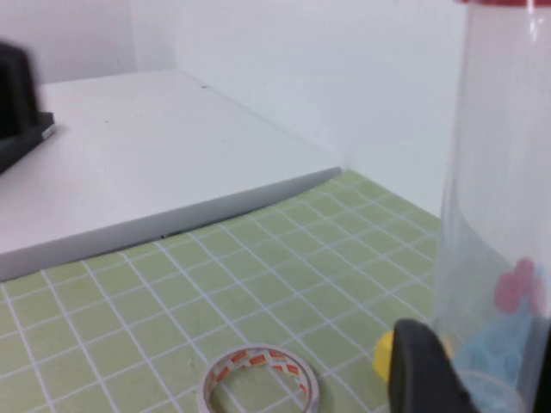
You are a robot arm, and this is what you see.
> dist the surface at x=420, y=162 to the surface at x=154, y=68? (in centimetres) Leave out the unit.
83.6
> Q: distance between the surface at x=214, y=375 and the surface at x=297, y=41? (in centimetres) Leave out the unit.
56.2
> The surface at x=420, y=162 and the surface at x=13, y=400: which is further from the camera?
surface at x=420, y=162
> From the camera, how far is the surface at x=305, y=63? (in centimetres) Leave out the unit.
80.2
